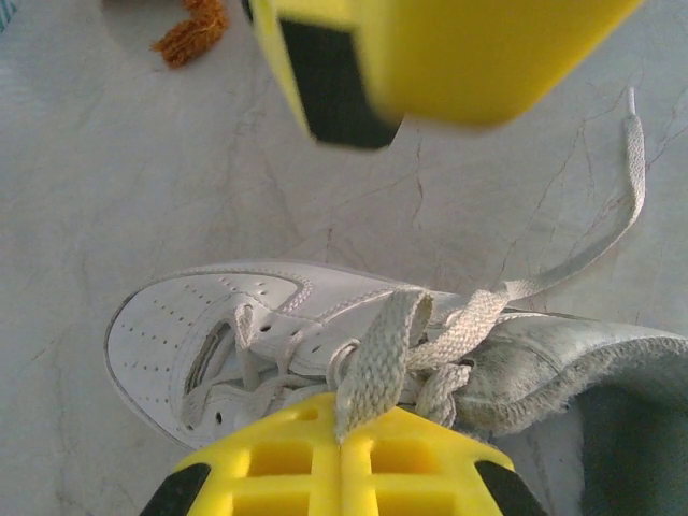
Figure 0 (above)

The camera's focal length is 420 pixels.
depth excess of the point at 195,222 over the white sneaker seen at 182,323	9.7 centimeters.
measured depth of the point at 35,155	34.0 centimeters.
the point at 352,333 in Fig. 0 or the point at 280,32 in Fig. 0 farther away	The point at 352,333 in Fig. 0.
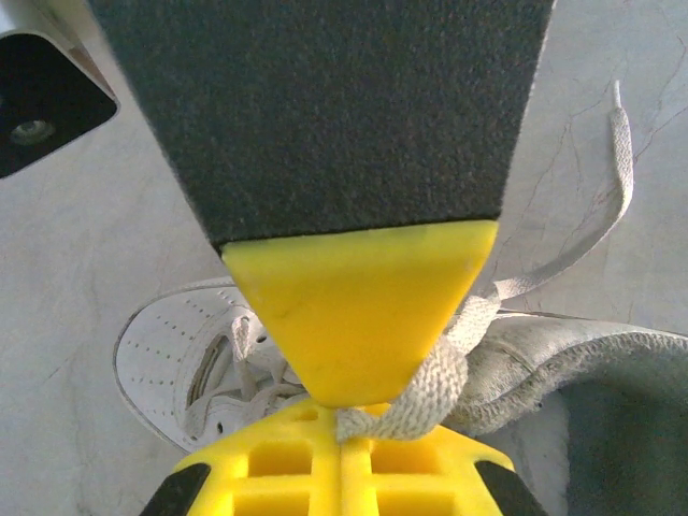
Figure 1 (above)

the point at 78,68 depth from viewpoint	9.7 centimeters.
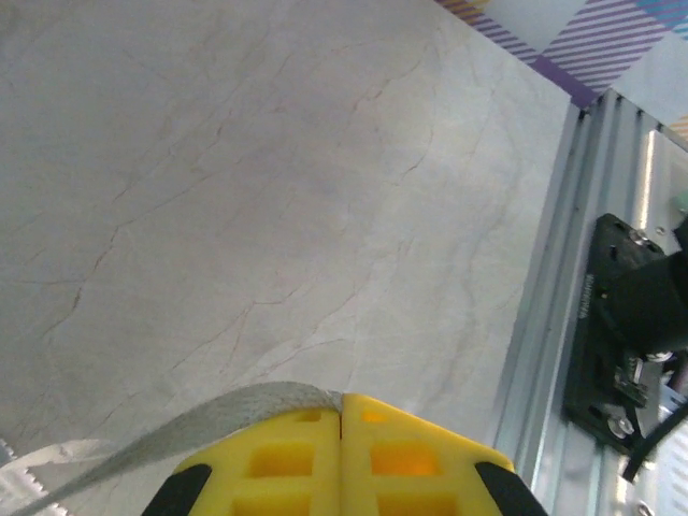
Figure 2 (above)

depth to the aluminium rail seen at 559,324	31.8 centimeters.
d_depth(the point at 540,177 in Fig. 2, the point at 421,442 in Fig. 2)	30.7 centimeters.
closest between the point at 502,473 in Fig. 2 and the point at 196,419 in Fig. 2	The point at 502,473 in Fig. 2.
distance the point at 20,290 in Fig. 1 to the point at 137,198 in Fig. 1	11.4 centimeters.
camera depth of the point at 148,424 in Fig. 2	19.9 centimeters.
